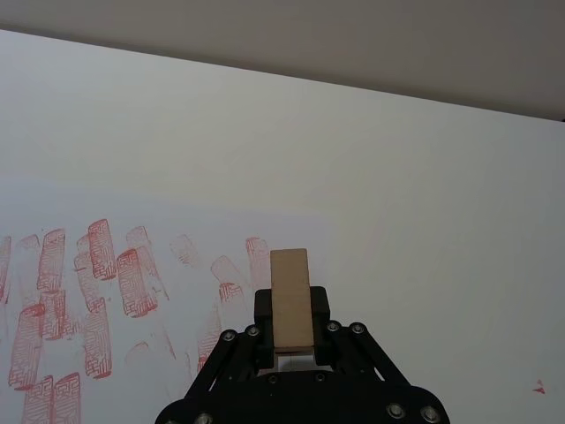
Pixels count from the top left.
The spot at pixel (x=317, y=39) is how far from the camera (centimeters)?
27.7 centimeters.
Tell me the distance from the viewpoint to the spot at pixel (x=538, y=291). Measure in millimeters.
Depth: 181 millimeters.
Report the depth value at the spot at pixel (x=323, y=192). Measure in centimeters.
It's roughly 20.7 centimeters from the lens.
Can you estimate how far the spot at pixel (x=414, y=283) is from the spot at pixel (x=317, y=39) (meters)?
Best guess: 0.204 meters.
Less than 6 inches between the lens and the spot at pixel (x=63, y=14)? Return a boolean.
False
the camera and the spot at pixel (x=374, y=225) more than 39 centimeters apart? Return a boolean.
False
